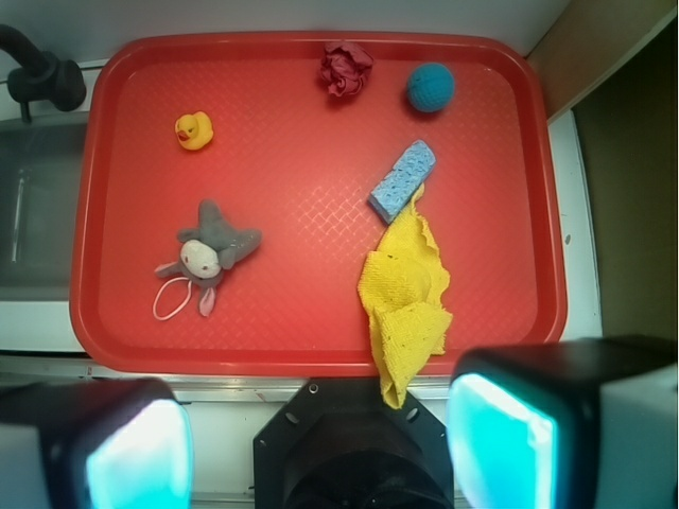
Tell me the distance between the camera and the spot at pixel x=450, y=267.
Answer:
29.9 centimetres
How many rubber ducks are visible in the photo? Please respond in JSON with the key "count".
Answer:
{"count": 1}
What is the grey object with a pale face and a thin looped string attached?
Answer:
It is a small plush animal toy.
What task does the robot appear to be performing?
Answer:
The robot appears to be picking up or sorting small objects on a tray.
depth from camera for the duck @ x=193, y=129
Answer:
29.1 centimetres
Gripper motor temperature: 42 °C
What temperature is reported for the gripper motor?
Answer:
The reported gripper motor temperature is 42 °C.
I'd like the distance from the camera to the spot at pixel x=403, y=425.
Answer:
26.2 centimetres
